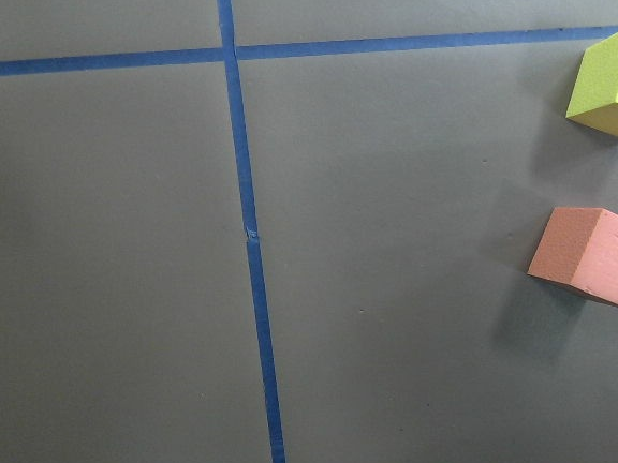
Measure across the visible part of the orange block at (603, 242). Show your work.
Real span ≈ 6.2 cm
Opposite edges: (582, 295), (615, 214)
Apparent span = √((615 - 582)² + (295 - 214)²) = 87 px
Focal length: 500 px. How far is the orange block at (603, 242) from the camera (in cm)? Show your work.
Depth = focal length × real span / apparent span = 500 × 6.2 / 87 = 35.6 cm
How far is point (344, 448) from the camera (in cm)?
40.1
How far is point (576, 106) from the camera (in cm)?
39.9
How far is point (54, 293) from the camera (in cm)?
36.2
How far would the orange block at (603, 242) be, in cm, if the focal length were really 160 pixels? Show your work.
Depth = focal length × real span / apparent span = 160 × 6.2 / 87 = 11.4 cm
